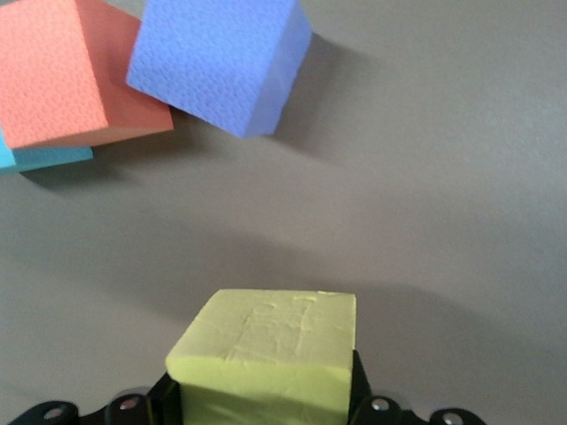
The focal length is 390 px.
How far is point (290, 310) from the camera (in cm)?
15.1
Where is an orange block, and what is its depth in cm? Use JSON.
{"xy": [53, 50], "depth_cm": 17.0}
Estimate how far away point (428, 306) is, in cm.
23.2
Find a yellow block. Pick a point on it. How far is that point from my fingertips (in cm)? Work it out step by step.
Where the fingertips would meet: at (270, 379), depth: about 16.4 cm
Yellow block: at (262, 361), depth: about 12.0 cm
Forward = object depth - fingertip depth = 12.0 - 16.4 = -4.4 cm
Right of the fingertips: about 0.0 cm
Down from the fingertips: about -2.2 cm
Distance = sqrt(forward^2 + right^2 + down^2) = sqrt((-4.4)^2 + 0.0^2 + (-2.2)^2) = 4.9 cm
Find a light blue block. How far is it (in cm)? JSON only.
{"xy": [219, 54], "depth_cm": 15.9}
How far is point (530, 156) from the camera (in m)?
0.201
